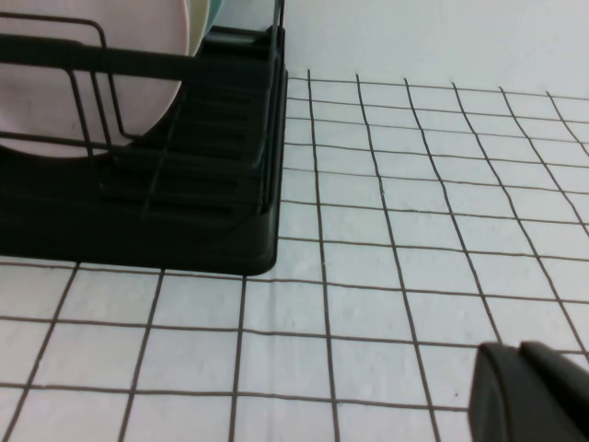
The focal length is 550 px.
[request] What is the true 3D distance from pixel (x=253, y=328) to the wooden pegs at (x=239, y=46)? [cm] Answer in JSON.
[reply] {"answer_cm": null}
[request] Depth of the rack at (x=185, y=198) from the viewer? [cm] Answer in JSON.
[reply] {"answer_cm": 38.3}
